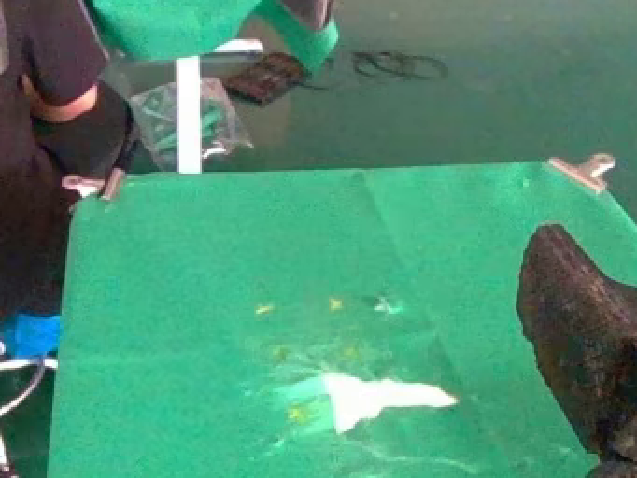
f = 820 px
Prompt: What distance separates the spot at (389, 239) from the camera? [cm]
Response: Estimated at 86.2 cm.

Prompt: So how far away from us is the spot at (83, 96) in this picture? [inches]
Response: It's 44.2 in away.

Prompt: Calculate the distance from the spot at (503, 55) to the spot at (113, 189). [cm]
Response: It's about 219.6 cm.

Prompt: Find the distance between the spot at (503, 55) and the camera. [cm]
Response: About 284.3 cm.

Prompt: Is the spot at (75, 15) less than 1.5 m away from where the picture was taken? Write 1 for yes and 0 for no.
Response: 1

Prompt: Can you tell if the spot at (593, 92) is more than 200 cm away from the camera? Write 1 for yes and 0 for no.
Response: 1

